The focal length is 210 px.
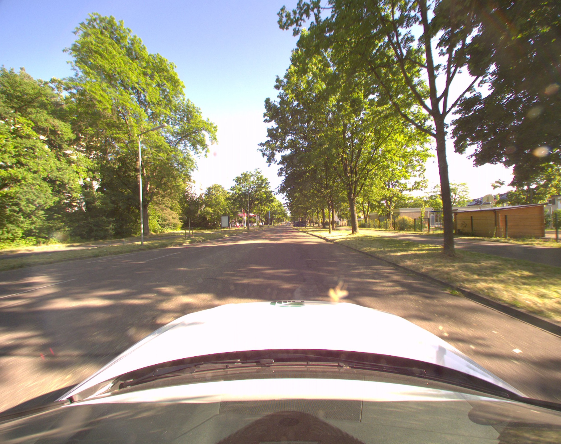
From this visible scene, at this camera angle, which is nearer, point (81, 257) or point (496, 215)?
point (81, 257)

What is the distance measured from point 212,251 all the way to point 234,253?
7.79ft

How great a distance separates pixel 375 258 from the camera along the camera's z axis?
884cm

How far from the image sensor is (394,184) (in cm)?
3415

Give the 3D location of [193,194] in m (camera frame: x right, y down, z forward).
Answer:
(-9.83, -2.82, 22.61)

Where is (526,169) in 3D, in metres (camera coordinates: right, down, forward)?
(14.15, -2.94, 12.26)

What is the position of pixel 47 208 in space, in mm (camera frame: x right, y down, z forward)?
(-20334, -1043, 18041)

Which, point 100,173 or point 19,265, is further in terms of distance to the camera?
point 100,173

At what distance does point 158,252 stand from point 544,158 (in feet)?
72.6

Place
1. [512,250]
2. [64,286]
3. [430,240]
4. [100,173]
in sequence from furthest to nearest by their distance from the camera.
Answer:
[100,173] → [430,240] → [512,250] → [64,286]

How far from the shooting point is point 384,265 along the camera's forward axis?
7.39 metres

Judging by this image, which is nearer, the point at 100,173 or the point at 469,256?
the point at 469,256

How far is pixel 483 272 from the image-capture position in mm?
5396

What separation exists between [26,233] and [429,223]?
52.5 metres

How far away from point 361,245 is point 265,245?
19.5 feet

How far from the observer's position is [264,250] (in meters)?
11.6

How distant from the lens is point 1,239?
47.8ft

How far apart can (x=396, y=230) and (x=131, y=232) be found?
32.4 metres

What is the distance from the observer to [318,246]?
1350cm

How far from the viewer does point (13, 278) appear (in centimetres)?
713

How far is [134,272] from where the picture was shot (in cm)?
692

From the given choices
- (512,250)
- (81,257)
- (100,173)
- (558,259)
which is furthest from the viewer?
(100,173)

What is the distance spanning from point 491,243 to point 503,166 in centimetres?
720
